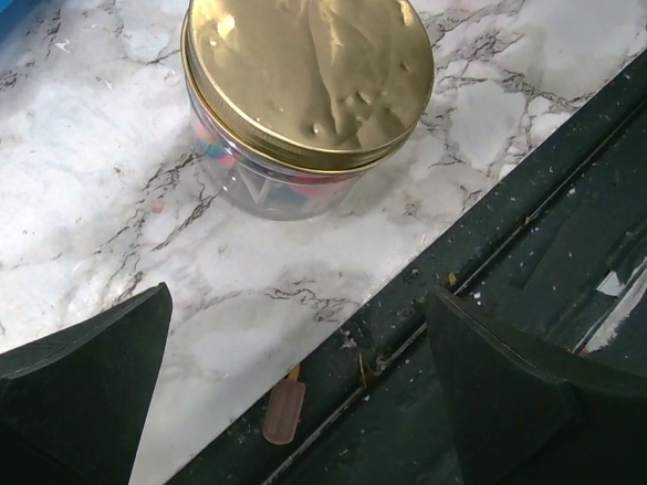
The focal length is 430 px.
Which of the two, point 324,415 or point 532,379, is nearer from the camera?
point 532,379

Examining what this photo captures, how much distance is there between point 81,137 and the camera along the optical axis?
0.182 metres

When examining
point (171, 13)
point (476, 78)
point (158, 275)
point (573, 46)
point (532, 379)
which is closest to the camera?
point (532, 379)

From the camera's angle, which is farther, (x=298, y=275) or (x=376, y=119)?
(x=298, y=275)

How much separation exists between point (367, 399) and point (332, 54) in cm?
14.1

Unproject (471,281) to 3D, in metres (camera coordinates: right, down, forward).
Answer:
(0.074, 0.019, 0.218)

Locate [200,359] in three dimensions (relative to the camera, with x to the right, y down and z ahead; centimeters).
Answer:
(-5.0, 4.8, 17.6)

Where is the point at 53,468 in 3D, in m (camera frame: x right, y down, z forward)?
(-0.052, 0.044, 0.082)

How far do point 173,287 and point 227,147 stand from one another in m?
0.069

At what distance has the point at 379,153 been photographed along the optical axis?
0.137 metres

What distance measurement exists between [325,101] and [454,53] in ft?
0.471

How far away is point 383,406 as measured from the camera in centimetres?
19.2

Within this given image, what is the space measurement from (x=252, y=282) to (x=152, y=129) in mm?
81

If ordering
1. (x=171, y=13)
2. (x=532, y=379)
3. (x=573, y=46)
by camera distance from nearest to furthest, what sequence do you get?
(x=532, y=379)
(x=171, y=13)
(x=573, y=46)

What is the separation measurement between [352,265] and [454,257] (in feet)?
0.182

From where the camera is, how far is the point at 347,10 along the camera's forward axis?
0.144m

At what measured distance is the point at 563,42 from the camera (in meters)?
0.263

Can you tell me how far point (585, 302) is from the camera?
229 millimetres

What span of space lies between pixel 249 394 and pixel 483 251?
0.135 m

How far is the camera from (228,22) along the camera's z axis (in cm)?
12.9

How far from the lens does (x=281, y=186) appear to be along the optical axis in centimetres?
16.1

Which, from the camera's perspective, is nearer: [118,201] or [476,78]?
[118,201]

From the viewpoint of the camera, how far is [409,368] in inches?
7.84
